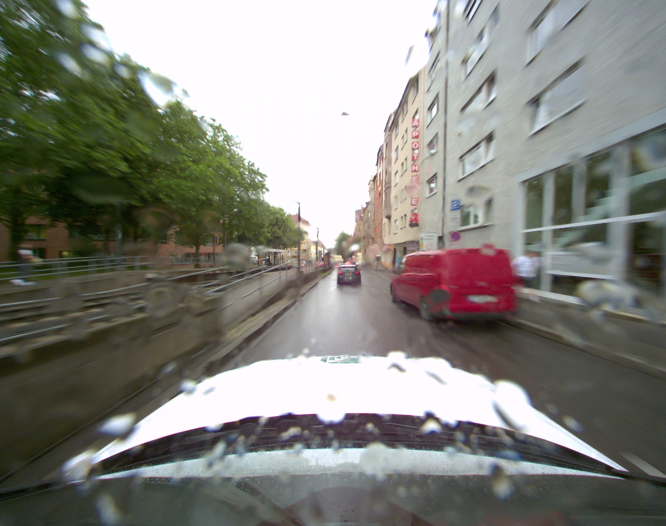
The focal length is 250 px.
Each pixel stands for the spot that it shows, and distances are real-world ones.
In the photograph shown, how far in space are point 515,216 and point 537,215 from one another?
0.71 metres

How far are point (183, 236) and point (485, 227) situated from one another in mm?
36323

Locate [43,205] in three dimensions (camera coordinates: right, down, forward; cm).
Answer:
(-2004, -378, 1699)

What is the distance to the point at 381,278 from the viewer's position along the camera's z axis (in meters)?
22.7

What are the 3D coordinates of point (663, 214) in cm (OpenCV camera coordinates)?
(676, -97, 518)

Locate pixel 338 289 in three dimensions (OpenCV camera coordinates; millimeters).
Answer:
(49, 1532, 13864)

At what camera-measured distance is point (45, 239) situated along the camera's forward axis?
38516 mm

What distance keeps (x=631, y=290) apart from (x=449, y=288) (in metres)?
7.83

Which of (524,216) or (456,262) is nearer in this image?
(456,262)

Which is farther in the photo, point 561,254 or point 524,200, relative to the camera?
point 524,200

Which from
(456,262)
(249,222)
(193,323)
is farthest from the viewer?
(249,222)

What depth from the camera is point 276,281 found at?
36.9 feet

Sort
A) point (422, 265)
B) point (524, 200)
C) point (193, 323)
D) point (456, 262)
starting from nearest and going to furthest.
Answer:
point (193, 323), point (456, 262), point (422, 265), point (524, 200)

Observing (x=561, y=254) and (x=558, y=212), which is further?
(x=558, y=212)

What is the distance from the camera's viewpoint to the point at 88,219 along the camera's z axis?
18.7m

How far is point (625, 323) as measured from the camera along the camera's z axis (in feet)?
16.1

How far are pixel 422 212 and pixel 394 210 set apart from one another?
10291mm

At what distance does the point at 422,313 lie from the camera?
6443 millimetres

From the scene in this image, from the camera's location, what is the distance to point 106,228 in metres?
19.4

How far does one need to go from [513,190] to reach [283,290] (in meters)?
9.71

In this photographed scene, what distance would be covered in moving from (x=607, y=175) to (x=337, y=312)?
1108 cm

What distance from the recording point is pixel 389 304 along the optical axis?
869 centimetres

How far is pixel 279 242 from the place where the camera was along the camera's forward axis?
6380 cm
